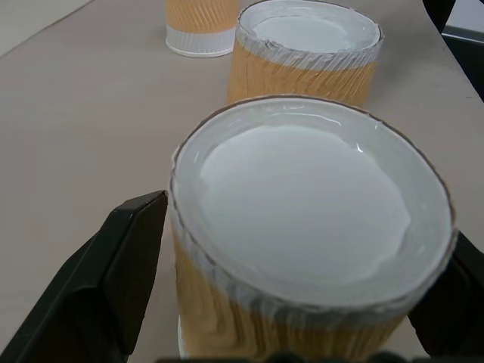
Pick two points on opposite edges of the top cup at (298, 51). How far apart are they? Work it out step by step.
True size ≈ 5.7 cm
Opposite edges: (234, 50), (377, 54)
Size in the image = √((377 − 234)² + (54 − 50)²) = 143 px
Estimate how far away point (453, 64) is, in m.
0.29
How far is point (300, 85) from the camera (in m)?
0.11
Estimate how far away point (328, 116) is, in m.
0.08
